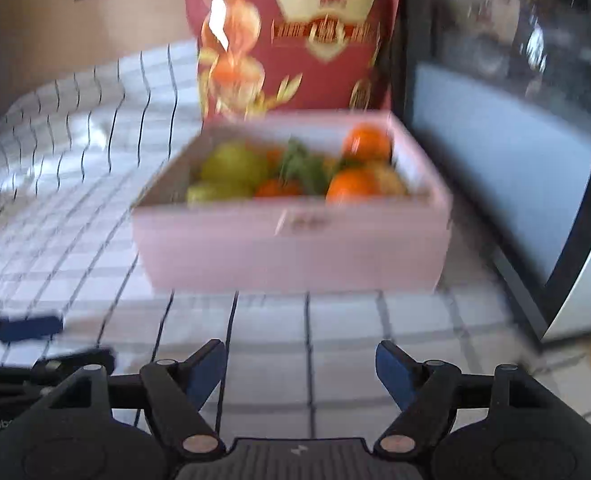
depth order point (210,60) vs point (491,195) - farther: point (210,60)
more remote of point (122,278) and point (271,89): point (271,89)
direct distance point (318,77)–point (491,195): 228 millimetres
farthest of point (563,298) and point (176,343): point (176,343)
